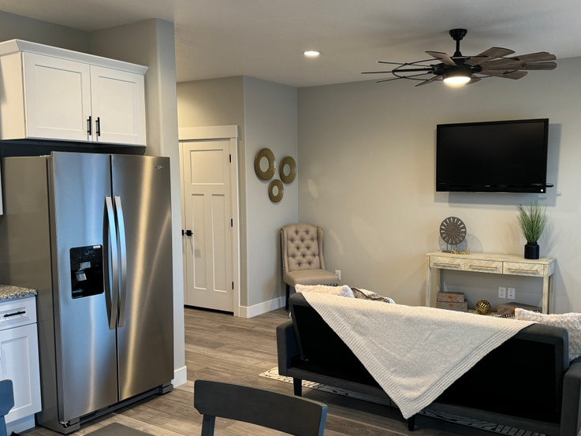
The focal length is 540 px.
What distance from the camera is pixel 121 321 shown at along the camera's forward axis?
365cm

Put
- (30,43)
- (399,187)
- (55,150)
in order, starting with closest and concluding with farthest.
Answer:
(30,43), (55,150), (399,187)

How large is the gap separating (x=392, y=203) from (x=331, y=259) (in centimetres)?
111

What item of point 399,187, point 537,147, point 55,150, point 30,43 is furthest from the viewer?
point 399,187

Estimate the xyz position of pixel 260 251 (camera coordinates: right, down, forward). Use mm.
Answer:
(-347, 396, 6437)

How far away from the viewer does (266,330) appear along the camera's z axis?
5744 mm

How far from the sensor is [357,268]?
6.61 metres

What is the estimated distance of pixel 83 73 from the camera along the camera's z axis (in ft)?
12.2

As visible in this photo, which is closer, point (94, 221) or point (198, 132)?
point (94, 221)

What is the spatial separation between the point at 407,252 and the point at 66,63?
13.3 ft

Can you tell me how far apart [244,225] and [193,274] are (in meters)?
1.05

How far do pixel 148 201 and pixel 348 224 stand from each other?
10.9 ft

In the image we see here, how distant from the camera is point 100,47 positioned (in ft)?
14.3

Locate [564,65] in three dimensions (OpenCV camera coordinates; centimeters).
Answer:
(266, -148, 514)

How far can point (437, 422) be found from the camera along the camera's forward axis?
345 centimetres

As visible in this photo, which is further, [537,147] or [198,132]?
[198,132]

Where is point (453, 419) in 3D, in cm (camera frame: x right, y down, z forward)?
(109, 134, 350)

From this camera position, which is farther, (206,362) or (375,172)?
(375,172)

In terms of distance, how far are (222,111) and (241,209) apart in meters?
1.14

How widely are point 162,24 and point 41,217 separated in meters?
1.64

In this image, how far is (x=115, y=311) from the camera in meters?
3.60

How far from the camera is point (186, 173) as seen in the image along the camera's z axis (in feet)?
22.0

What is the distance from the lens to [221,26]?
4.17m
